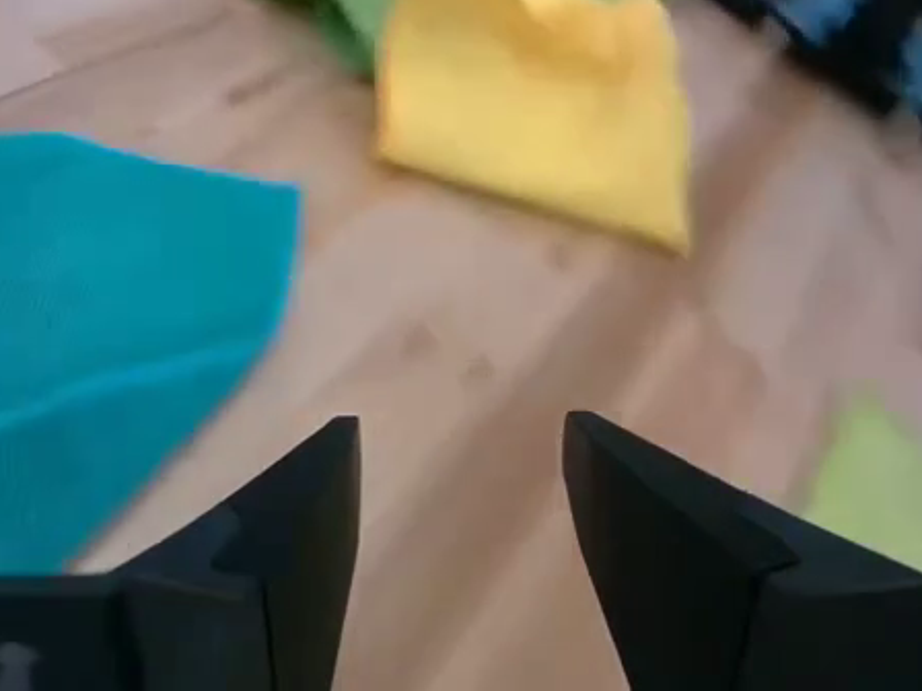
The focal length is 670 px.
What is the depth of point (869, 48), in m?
0.444
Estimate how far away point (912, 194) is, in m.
0.425
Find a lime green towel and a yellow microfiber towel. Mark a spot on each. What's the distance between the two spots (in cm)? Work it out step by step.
Lime green towel: at (896, 498), depth: about 27.4 cm
Yellow microfiber towel: at (529, 93), depth: about 32.2 cm
Gap across the image: about 23.4 cm
Depth gap = 32.2 - 27.4 = 4.8 cm
Total distance = sqrt(gap across the image^2 + depth gap^2) = sqrt(23.4^2 + 4.8^2) = 23.9 cm
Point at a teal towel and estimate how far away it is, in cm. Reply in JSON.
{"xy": [9, 291], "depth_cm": 21.5}
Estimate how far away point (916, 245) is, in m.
0.391
